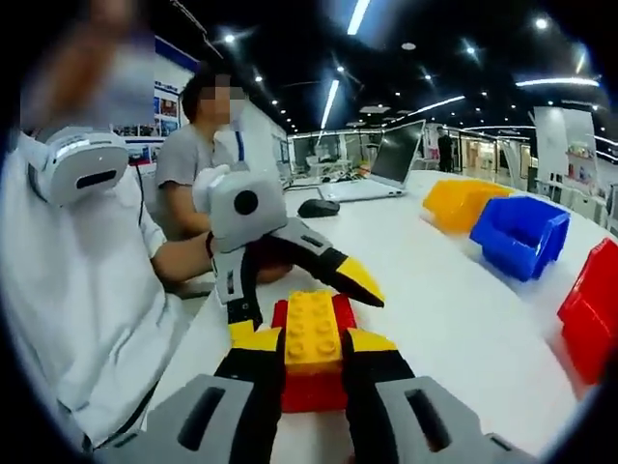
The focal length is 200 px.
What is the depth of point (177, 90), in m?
1.34
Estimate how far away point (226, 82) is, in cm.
56.7
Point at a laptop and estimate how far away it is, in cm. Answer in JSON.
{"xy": [384, 183], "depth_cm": 70.3}
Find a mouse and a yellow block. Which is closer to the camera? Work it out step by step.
Mouse: at (314, 208), depth ~ 46.6 cm
Yellow block: at (312, 333), depth ~ 10.2 cm
Comparison: 10.2 < 46.6
Closer: yellow block
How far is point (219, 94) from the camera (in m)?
0.57
